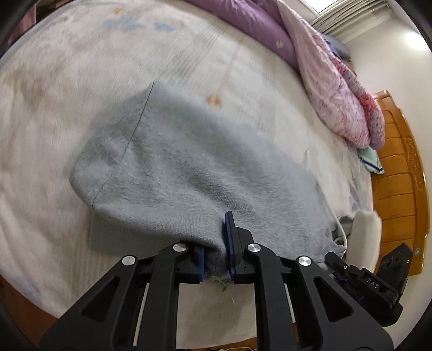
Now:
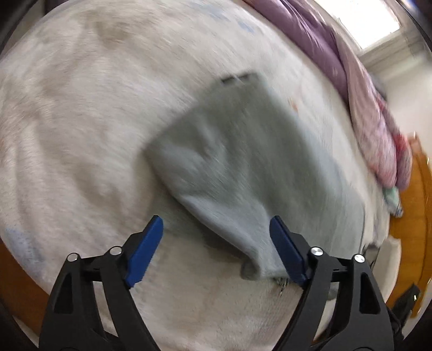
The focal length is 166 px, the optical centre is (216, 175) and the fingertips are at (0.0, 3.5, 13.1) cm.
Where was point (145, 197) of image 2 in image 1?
[84, 229]
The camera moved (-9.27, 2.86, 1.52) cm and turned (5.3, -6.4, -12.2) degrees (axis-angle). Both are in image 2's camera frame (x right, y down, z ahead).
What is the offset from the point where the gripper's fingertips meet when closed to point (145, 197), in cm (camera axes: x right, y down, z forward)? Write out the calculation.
Match in image 1: (84, 229)
Lens distortion: too large to triangulate
Estimated depth ≈ 14.0 cm
Right of the camera ≈ -6.5 cm
Down from the camera ≈ 2.0 cm
From the fingertips = (right, down, depth) - fingertips = (-6.5, 2.0, 14.0) - (0.0, 3.5, 13.1) = (-6.5, -1.5, 0.9) cm
Would the fingertips close on that exact spot? no
